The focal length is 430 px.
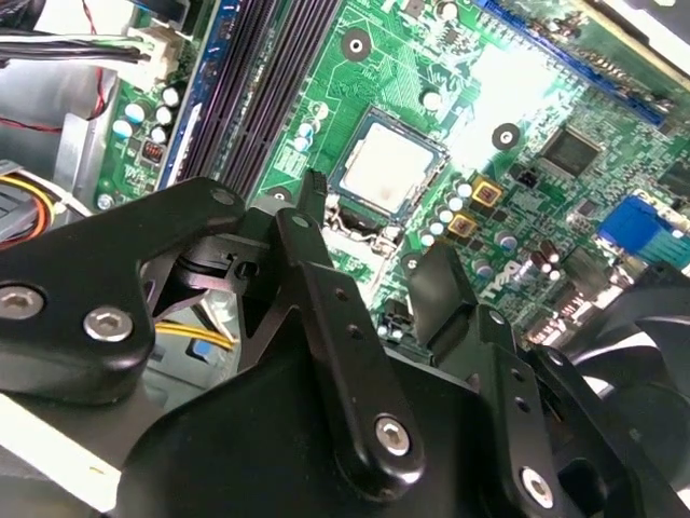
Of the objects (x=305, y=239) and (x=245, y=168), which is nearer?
(x=305, y=239)

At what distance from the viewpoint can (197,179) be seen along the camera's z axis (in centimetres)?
10.9

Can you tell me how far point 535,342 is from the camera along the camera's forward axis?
24.0cm

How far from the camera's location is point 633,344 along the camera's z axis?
6.75 inches

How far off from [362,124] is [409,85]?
0.025 m

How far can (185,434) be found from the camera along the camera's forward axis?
0.058 metres

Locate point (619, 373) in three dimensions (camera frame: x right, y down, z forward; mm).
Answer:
(106, 46, 163)

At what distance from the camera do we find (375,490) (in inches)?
2.38

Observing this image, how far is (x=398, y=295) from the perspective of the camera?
0.231 meters

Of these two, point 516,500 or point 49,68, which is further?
point 49,68

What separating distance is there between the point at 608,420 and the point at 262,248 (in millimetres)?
95

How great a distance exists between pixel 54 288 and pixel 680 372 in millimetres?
181

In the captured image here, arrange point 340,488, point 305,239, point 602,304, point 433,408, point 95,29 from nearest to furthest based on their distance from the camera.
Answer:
point 340,488 < point 433,408 < point 305,239 < point 95,29 < point 602,304

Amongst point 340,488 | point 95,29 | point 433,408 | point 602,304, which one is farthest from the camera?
point 602,304

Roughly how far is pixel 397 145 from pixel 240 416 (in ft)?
0.469

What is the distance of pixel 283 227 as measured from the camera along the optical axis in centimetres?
10.9

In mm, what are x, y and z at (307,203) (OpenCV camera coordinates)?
(-11, -16, 134)

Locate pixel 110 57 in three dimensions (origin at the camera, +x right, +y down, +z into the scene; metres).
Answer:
(-0.078, -0.066, 0.141)

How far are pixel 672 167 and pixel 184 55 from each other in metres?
0.215

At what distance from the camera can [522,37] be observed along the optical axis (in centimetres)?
16.5

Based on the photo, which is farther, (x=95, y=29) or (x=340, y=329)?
(x=95, y=29)

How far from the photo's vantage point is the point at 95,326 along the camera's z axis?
0.063 metres

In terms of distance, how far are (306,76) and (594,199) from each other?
14.3 centimetres
